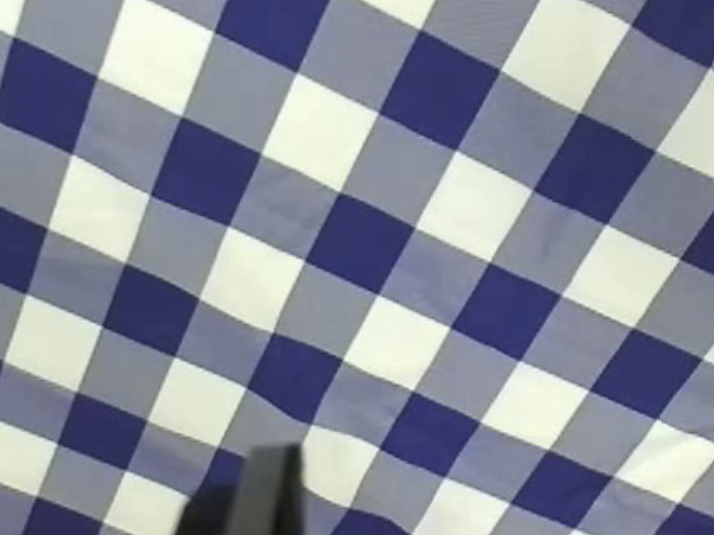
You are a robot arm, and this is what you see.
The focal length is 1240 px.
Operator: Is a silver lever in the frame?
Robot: no
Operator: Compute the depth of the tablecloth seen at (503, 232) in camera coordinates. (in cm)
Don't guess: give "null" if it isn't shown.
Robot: 59.3 cm or so.
